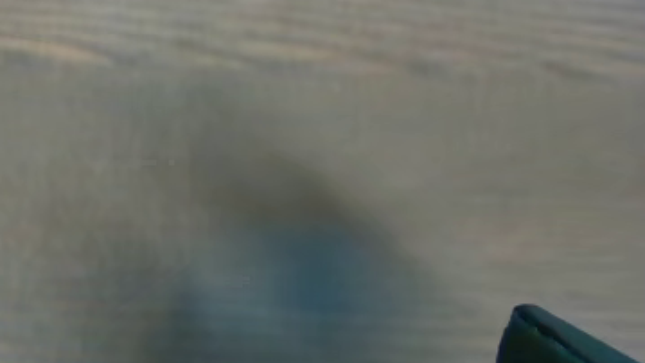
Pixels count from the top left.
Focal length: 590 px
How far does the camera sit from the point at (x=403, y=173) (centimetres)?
Depth: 29.5 centimetres.
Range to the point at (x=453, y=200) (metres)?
That's 0.293 metres.
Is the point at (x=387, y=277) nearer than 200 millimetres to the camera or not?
No
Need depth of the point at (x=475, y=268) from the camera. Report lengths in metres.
It's 0.277 metres away.
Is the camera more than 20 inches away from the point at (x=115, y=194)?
No
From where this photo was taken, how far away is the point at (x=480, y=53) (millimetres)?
Roughly 349 millimetres from the viewpoint.
